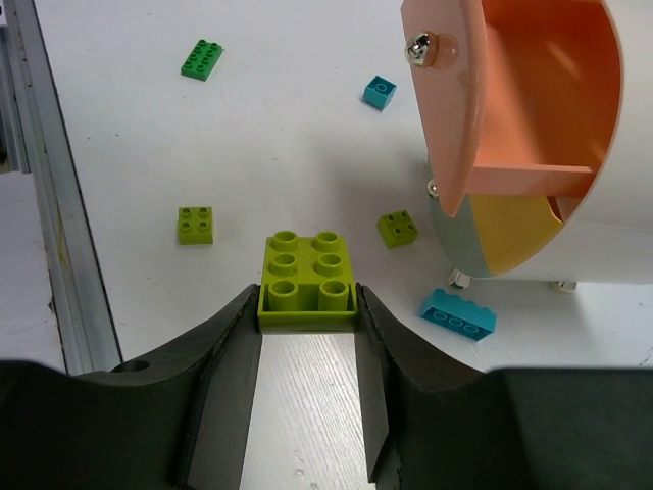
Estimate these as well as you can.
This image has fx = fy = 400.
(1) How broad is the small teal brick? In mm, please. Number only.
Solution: 36
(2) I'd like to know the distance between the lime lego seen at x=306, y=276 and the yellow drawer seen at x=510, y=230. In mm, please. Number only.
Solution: 213
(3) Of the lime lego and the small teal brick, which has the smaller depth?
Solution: lime lego
